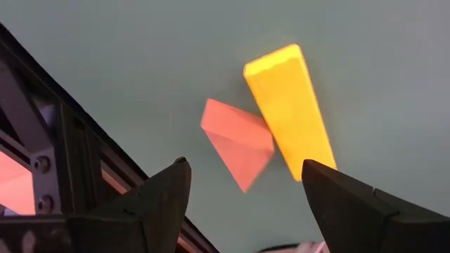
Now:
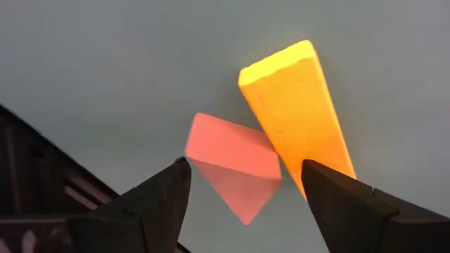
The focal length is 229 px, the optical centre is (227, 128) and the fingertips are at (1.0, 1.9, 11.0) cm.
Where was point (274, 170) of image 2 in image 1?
[269, 144]
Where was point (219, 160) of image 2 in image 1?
[226, 134]
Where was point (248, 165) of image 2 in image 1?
[248, 138]
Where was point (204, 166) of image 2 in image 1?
[214, 137]
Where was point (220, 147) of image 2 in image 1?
[227, 123]
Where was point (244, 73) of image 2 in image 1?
[248, 66]
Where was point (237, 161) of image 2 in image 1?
[240, 135]
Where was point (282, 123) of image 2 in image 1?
[277, 109]
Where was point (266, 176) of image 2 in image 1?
[262, 148]
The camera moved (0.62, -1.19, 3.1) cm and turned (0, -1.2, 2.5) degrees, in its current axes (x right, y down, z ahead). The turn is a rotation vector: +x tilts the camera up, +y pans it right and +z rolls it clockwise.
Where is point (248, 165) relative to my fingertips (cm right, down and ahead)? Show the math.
In image 1: (248, 138)
Lens distortion: small
Corrected for the turn = (248, 138) rotated by (0, 1.2, -2.5) degrees = (253, 137)
Disparity in y = 137 − 165 = -28 px
Pixels from centre = 137 − 128 = 9 px
Depth = (focal length × move down − pixels from centre × move ahead) ÷ disparity = (229 × (-1.19) − 9 × 3.1) ÷ (-28) = (-272.51 − 27.9) ÷ (-28) = -300.41 ÷ (-28) = 10.7 cm
Right of the camera = (x − centre x) × depth ÷ focal length = (248 − 227) × 10.7 ÷ 229 = 1.0 cm
Down from the camera = (y − centre y) × depth ÷ focal length = (165 − 128) × 10.7 ÷ 229 = 1.7 cm
From the fingertips = (right, down, depth) − fingertips = (1.0, 1.7, 10.7) − (1.0, 1.9, 11.0) = (0.0, -0.2, -0.3) cm
Between the fingers? yes
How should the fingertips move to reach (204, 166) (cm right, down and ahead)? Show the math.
In image 1: (214, 137)
Lens distortion: small
Corrected for the turn = (214, 137) rotated by (0, 1.2, -2.5) degrees = (219, 137)
Disparity in y = 137 − 166 = -29 px
Pixels from centre = 137 − 128 = 9 px
Depth = (focal length × move down − pixels from centre × move ahead) ÷ disparity = (229 × (-1.19) − 9 × 3.1) ÷ (-29) = (-272.51 − 27.9) ÷ (-29) = -300.41 ÷ (-29) = 10.4 cm
Right of the camera = (x − centre x) × depth ÷ focal length = (204 − 227) × 10.4 ÷ 229 = -1.0 cm
Down from the camera = (y − centre y) × depth ÷ focal length = (166 − 128) × 10.4 ÷ 229 = 1.7 cm
From the fingertips = (right, down, depth) − fingertips = (-1.0, 1.7, 10.4) − (1.0, 1.9, 11.0) = (-2.0, -0.2, -0.6) cm
Between the fingers? maybe
